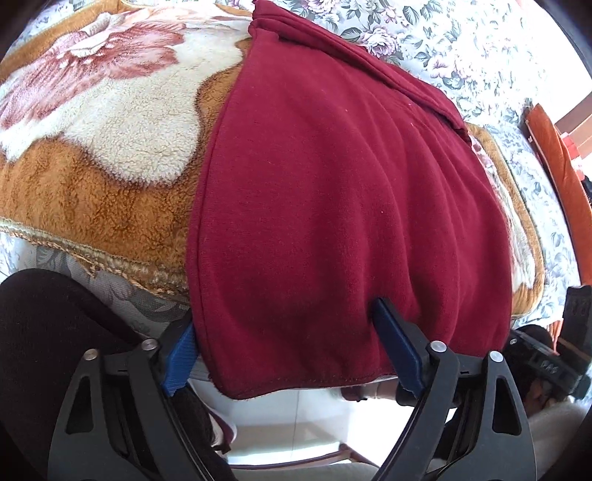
Query: From the camera's viewpoint, is the surface at column 227, row 94 closer in than the blanket at column 111, row 167? Yes or no?
Result: no
Query: If I'm looking through this camera, how far away is the surface at column 291, row 216? Answer in inches. Roughly is fine.
Result: 4 inches
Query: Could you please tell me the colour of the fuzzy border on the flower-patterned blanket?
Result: Golden brown
Query: Verify: the surface at column 285, row 55 has smaller depth from the camera than the red cloth at column 333, row 204. Yes or no?
Result: no
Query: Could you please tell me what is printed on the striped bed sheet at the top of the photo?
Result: The sheet isn't striped; it has a floral print.
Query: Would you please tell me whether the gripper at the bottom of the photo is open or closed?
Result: The gripper is open, with its two fingers spread apart.
